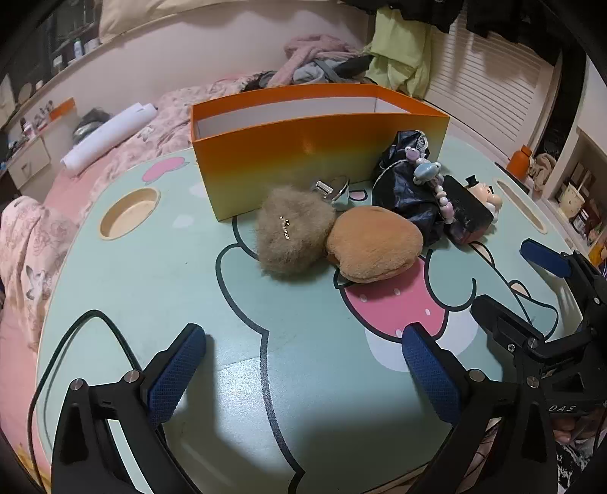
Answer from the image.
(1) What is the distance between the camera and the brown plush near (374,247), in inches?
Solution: ~4 inches
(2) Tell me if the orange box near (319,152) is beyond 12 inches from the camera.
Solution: no
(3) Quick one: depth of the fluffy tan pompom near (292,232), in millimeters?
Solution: ~119 millimeters
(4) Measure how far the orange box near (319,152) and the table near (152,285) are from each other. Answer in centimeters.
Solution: ~15 centimeters
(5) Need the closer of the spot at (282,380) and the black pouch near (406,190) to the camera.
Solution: the spot at (282,380)
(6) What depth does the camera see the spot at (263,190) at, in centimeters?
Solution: ~16 centimeters
